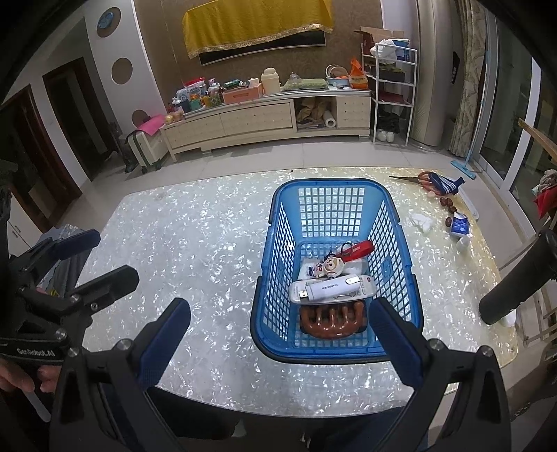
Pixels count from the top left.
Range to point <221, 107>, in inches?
55.5 in
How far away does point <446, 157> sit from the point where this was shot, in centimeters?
133.0 cm
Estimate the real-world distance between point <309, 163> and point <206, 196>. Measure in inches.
39.9 in
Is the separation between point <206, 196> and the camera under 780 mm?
yes
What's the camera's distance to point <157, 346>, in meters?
0.071 m
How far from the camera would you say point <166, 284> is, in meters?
0.422 m
